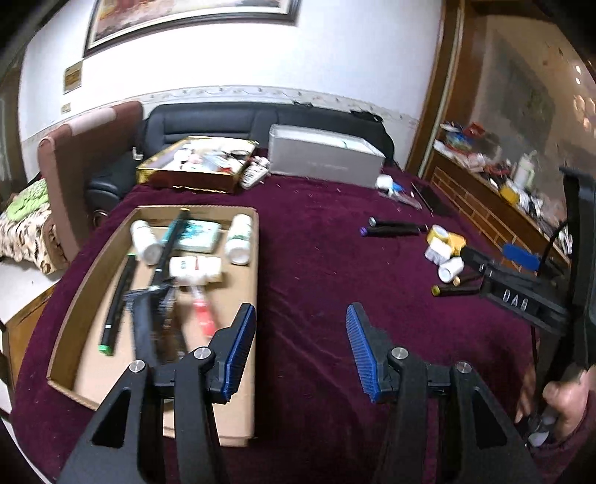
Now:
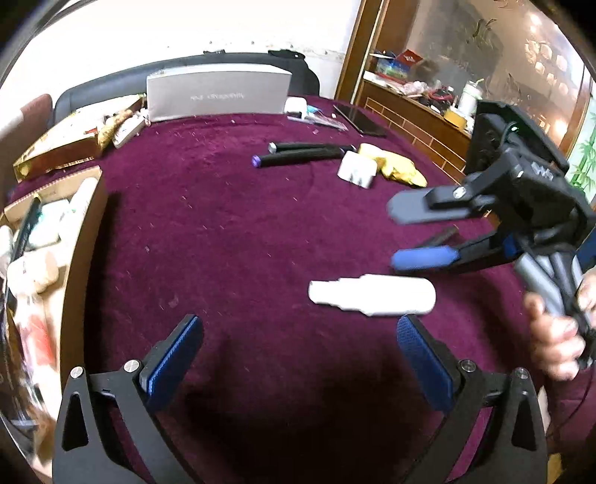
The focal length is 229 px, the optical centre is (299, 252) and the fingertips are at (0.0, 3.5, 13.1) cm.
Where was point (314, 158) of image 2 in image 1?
[399, 234]
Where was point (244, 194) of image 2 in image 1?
[357, 255]
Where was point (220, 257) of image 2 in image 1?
[347, 293]
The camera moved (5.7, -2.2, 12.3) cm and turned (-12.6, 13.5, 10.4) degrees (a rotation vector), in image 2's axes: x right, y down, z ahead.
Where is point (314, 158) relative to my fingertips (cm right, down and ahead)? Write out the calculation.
Same point in image 1: (399, 234)
Lens distortion: too large to triangulate
Estimated depth ≈ 30.3 cm
Right of the camera ≈ 2.1 cm
Down from the camera ≈ -13.1 cm
From the fingertips = (right, down, depth) − fingertips = (2.1, -13.1, 30.3) − (0.0, 3.5, 13.1) = (2.1, -16.6, 17.2) cm
Between the fingers? no
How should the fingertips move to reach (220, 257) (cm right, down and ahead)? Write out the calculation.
Same point in image 1: (347, 293)
Lens distortion: too large to triangulate
Estimated depth ≈ 17.4 cm
Right of the camera ≈ -6.2 cm
Down from the camera ≈ 0.4 cm
From the fingertips = (right, down, depth) − fingertips = (-6.2, 0.4, 17.4) − (0.0, 3.5, 13.1) = (-6.2, -3.1, 4.3) cm
Between the fingers? no
